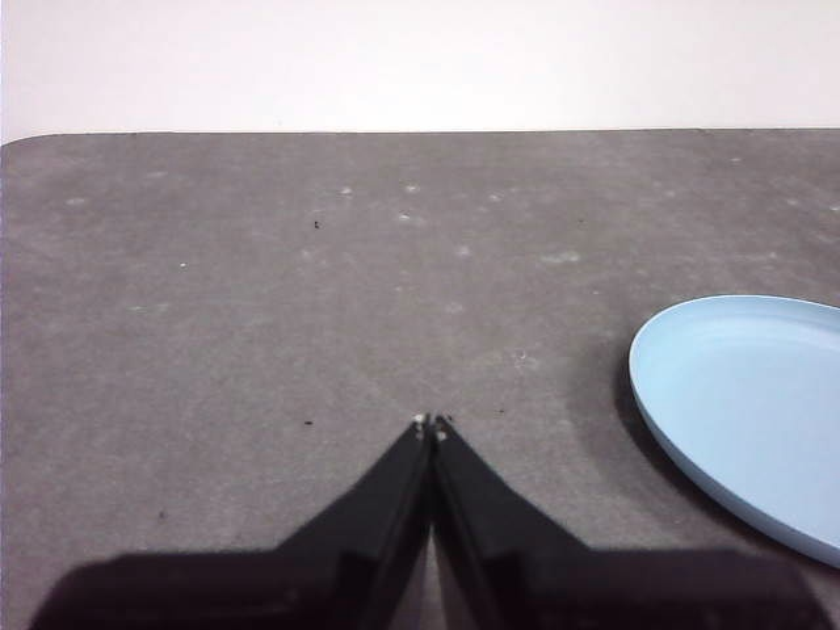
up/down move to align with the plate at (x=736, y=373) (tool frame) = 0.078 m down
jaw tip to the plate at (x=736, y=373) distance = 0.271 m
